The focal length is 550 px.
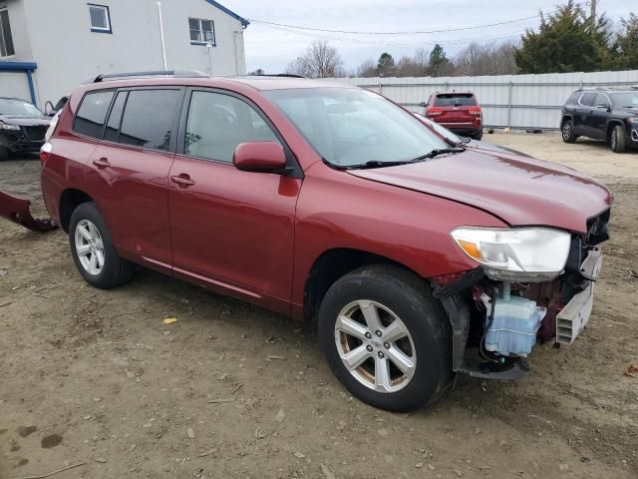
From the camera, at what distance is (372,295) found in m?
2.91

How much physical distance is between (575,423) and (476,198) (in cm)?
135

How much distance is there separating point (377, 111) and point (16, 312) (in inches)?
131

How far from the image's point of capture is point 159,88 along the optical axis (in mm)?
4207

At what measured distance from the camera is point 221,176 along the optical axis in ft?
11.8

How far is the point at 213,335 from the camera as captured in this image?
405 centimetres

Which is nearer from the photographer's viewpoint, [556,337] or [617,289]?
[556,337]

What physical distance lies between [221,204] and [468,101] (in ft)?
50.4

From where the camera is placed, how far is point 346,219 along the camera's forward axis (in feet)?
9.80

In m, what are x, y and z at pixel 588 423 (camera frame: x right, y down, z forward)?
(1.45, 0.99, 2.98)

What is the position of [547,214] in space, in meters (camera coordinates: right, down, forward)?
(1.14, -0.13, 2.74)

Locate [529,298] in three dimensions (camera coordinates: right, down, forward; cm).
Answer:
(109, 31, 286)

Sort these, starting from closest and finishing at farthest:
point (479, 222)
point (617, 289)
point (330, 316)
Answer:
point (479, 222) → point (330, 316) → point (617, 289)

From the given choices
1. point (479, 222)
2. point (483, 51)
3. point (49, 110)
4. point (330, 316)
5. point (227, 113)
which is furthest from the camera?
point (483, 51)

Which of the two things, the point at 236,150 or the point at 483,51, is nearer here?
the point at 236,150

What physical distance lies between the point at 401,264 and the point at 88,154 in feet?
10.0

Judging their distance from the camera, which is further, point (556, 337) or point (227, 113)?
point (227, 113)

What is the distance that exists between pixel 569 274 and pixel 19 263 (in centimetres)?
528

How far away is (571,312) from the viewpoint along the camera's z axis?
110 inches

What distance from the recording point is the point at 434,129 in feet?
14.8

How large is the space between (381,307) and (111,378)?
5.98ft

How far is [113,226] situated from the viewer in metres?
4.52

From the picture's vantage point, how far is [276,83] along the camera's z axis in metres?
3.91
